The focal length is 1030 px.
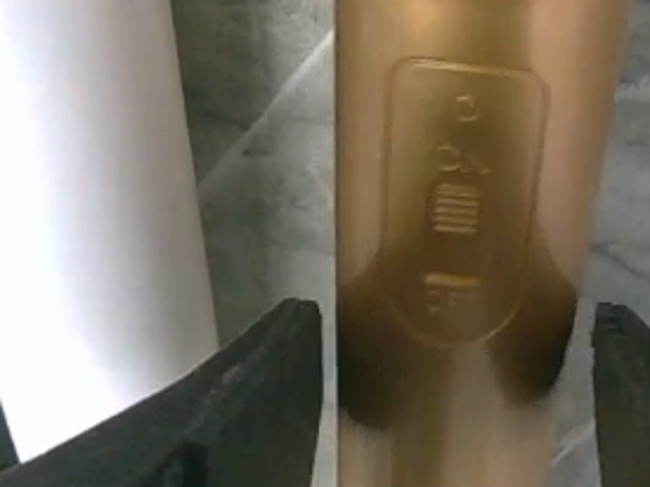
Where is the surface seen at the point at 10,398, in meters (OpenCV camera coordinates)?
(-0.046, 0.023, 0.163)

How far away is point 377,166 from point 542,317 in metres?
0.030

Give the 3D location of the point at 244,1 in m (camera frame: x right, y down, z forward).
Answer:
(-0.011, -0.036, 0.152)

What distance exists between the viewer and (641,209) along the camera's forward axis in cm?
15.2

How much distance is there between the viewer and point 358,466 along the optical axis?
0.150 meters

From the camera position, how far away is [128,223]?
143mm

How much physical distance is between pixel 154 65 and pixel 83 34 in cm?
1.1

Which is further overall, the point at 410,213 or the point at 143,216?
the point at 143,216

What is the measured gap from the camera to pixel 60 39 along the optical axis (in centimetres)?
12.7

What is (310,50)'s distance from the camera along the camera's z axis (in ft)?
0.504

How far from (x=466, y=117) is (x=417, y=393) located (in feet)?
0.135

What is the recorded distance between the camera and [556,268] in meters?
0.127

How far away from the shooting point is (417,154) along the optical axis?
11.7 cm

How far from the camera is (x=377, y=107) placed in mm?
118

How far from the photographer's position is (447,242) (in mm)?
122

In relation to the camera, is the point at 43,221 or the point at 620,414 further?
the point at 43,221

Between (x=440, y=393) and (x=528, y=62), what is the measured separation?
47mm

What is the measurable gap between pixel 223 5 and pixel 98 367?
55 millimetres

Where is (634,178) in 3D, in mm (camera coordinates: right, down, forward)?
(47, -10, 150)
